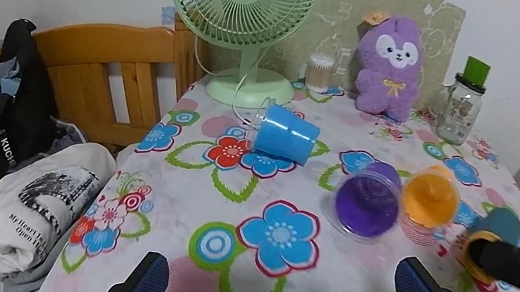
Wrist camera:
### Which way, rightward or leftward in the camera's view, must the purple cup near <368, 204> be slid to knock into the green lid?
rightward

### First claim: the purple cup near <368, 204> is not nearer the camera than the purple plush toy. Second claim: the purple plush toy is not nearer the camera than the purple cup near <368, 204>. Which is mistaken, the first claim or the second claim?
the first claim

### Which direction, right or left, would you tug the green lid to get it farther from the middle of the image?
right

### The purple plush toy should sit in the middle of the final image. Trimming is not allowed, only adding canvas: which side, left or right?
right

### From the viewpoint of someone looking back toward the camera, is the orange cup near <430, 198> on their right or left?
left

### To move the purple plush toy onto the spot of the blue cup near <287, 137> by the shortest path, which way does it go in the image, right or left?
left

